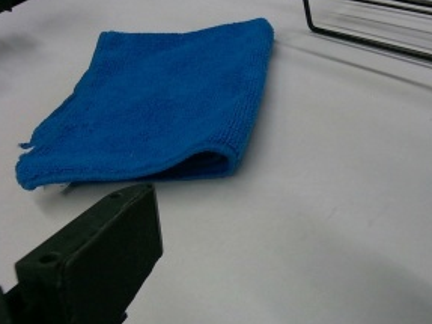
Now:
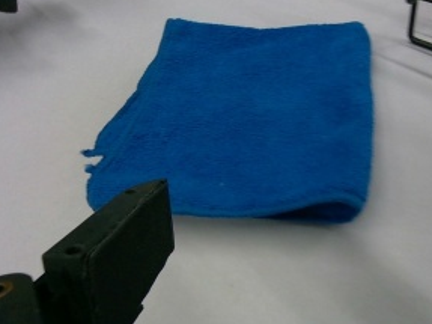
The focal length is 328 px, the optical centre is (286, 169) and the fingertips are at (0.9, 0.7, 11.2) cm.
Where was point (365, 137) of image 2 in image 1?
[245, 103]
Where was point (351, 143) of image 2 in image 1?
[234, 109]
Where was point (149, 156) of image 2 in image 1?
[76, 142]
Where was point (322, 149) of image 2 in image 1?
[215, 119]
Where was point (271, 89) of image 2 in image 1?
[184, 79]
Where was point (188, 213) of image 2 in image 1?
[97, 178]
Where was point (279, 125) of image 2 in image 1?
[185, 106]
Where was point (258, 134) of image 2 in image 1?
[167, 115]
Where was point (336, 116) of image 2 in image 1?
[231, 93]
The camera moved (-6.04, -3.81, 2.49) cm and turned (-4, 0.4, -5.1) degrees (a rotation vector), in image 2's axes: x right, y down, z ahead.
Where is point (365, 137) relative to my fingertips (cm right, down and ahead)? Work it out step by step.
Same point in image 1: (245, 103)
Lens distortion: small
Without the rotation = (245, 103) rotated by (4, -0.4, 5.1) degrees = (249, 75)
Parallax in x = 249 - 365 = -116 px
Pixels from centre = 249 - 286 = -37 px
Depth = (focal length · move right - pixels from centre · move ahead) / parallax = (328 · (-6.04) - (-37) · 2.49) / (-116) = (-1981.12 - (-92.13)) / (-116) = -1888.99 / (-116) = 16.3 cm
Right of the camera = (x - centre x) · depth / focal length = (365 - 286) · 16.3 / 328 = 3.9 cm
Down from the camera = (y - centre y) · depth / focal length = (137 - 169) · 16.3 / 328 = -1.6 cm
Offset = (right, down, depth) - fingertips = (3.9, -1.6, 16.3) - (0.9, 0.7, 11.2) = (3.0, -2.3, 5.1) cm
Is that point where the fingertips would close? no
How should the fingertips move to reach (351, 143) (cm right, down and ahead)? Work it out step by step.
Same point in image 1: (234, 109)
Lens distortion: small
Without the rotation = (234, 109) rotated by (4, -0.4, 5.1) degrees = (237, 80)
Parallax in x = 237 - 351 = -114 px
Pixels from centre = 237 - 286 = -49 px
Depth = (focal length · move right - pixels from centre · move ahead) / parallax = (328 · (-6.04) - (-49) · 2.49) / (-114) = (-1981.12 - (-122.01)) / (-114) = -1859.11 / (-114) = 16.3 cm
Right of the camera = (x - centre x) · depth / focal length = (351 - 286) · 16.3 / 328 = 3.2 cm
Down from the camera = (y - centre y) · depth / focal length = (143 - 169) · 16.3 / 328 = -1.3 cm
Offset = (right, down, depth) - fingertips = (3.2, -1.3, 16.3) - (0.9, 0.7, 11.2) = (2.3, -2.0, 5.1) cm
Is that point where the fingertips would close? no
